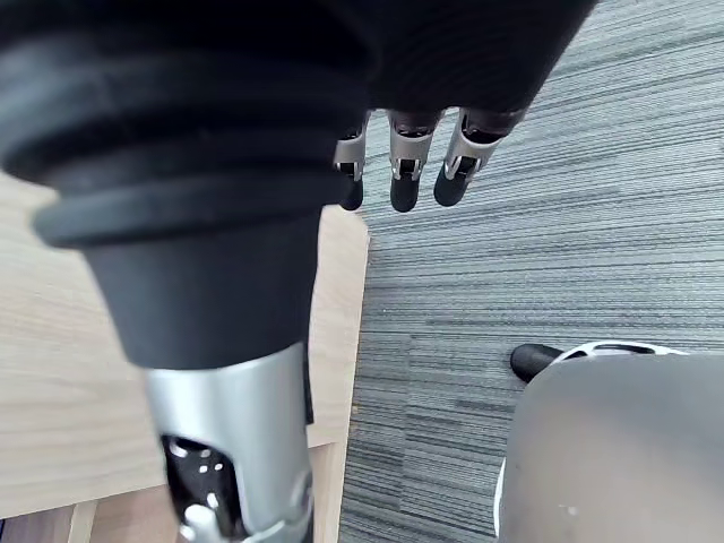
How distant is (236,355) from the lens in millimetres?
51

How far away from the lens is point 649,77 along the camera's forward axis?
0.59 m

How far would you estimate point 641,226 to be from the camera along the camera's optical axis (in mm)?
543

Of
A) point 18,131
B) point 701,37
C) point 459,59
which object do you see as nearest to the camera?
point 18,131

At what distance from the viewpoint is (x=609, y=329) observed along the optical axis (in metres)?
0.53

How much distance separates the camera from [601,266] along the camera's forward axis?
55.7 centimetres

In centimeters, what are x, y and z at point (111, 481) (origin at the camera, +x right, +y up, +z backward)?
(-22.1, -18.0, -31.0)

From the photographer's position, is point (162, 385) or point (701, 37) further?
point (701, 37)

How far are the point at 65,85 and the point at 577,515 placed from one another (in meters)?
0.23

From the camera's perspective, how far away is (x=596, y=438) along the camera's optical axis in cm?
17.5

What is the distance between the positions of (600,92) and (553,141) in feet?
0.39

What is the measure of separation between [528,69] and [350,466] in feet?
2.38

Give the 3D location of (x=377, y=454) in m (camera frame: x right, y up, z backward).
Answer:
(0.048, -0.324, -0.654)

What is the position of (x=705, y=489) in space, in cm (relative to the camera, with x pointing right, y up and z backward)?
(14.8, -8.5, -13.6)

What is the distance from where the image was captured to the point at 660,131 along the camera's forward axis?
0.56 metres

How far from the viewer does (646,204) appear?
1.797 feet

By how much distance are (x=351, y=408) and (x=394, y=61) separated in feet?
2.32

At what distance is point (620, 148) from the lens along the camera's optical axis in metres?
0.58

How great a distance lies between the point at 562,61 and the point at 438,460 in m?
0.80

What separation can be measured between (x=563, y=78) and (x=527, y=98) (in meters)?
0.78

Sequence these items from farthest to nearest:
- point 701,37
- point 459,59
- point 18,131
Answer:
point 701,37 → point 459,59 → point 18,131

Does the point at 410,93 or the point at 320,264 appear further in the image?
the point at 320,264

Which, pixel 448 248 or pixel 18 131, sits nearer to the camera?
pixel 18 131
